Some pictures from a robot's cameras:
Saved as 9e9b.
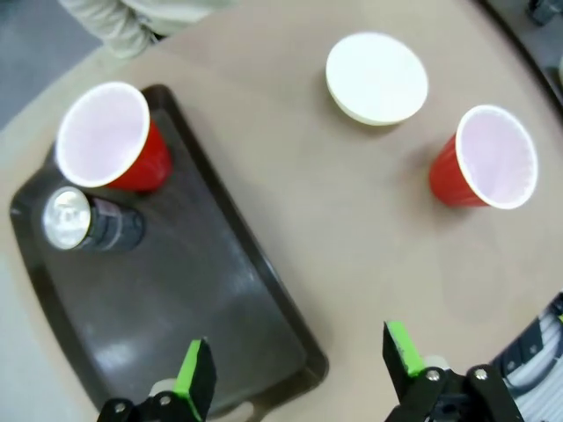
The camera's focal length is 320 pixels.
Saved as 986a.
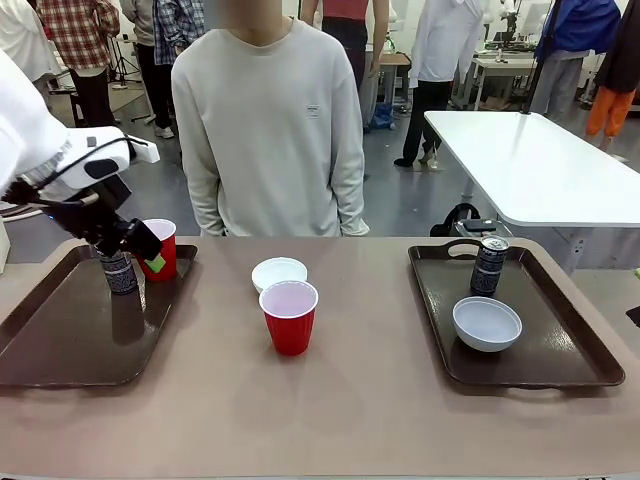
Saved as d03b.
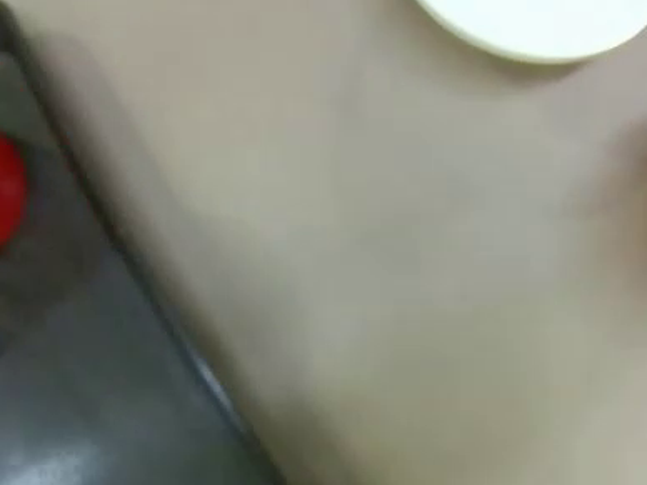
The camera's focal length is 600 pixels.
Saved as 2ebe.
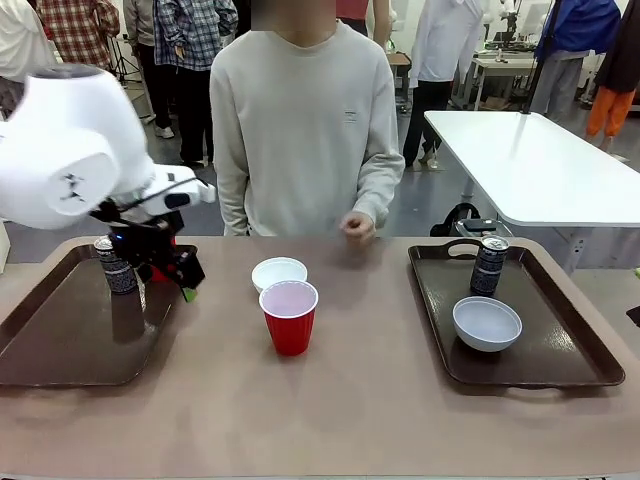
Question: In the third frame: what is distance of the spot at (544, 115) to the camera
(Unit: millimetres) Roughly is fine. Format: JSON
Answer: {"value_mm": 254}

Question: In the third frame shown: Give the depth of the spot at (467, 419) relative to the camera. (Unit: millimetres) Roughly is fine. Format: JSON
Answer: {"value_mm": 253}

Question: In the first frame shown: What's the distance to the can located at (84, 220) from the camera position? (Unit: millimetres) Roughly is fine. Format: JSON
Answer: {"value_mm": 228}

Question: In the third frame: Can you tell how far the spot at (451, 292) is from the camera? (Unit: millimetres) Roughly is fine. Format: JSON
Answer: {"value_mm": 251}

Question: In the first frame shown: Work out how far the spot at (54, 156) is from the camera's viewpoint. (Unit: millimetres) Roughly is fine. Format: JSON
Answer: {"value_mm": 329}

